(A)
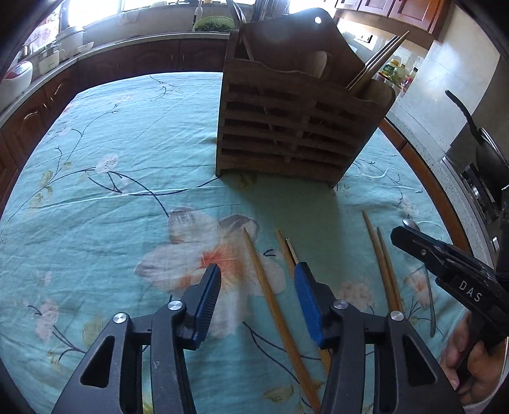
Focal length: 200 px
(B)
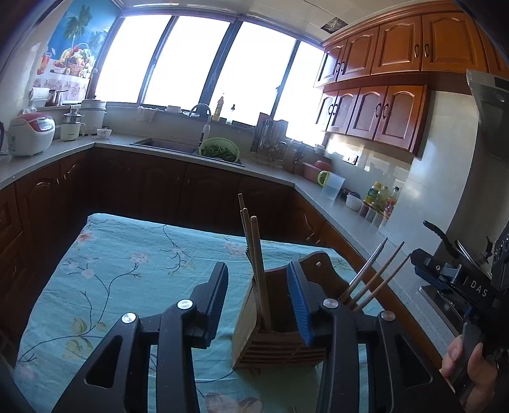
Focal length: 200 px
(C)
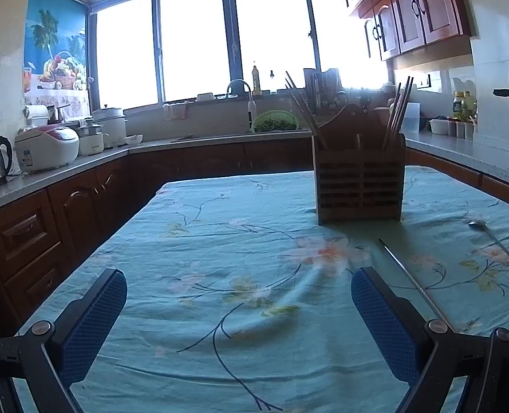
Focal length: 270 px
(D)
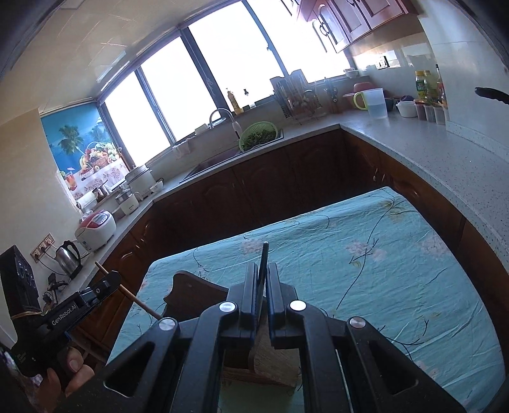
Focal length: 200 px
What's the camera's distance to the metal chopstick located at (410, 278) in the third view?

Around 264 mm

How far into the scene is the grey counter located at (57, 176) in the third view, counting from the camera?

Around 927 mm

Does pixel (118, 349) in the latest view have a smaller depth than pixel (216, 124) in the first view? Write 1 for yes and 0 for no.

0

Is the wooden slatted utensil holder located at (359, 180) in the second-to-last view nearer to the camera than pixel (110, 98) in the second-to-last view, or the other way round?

The wooden slatted utensil holder located at (359, 180) in the second-to-last view

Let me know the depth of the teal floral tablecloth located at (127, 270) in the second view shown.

Around 314 mm

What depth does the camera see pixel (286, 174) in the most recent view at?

Around 1224 mm

